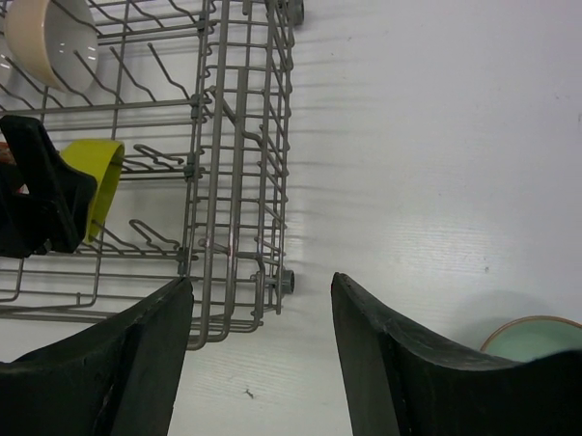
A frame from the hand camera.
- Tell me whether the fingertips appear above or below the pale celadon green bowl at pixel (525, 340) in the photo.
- The fingertips appear above the pale celadon green bowl at pixel (525, 340) in the photo.
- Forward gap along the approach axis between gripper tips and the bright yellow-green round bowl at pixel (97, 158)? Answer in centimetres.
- Still 20.4 centimetres.
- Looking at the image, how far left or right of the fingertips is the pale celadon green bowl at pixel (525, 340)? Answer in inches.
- Maybe 10.1 inches right.
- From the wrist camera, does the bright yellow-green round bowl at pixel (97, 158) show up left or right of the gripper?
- Easy: left.
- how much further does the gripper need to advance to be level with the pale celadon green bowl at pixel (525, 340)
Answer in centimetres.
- 7.9 centimetres from the fingertips.
